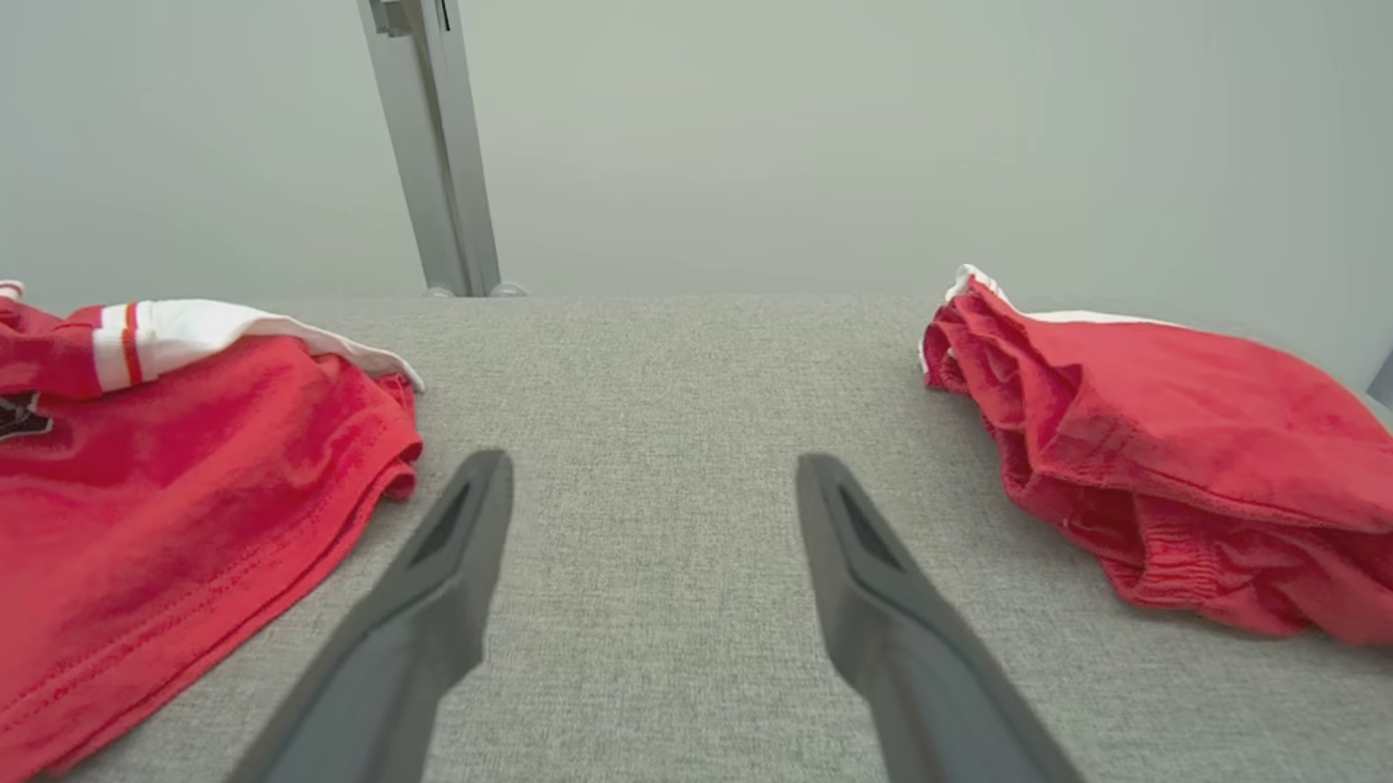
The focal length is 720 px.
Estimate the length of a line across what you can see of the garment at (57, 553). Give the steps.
Physical size ≈ 12.9 cm
Edges: (57, 318), (57, 772)
Apparent size = 772 - 318 = 454 px
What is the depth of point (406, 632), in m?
0.077
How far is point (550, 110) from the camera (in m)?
0.633
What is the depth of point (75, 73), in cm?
62.8
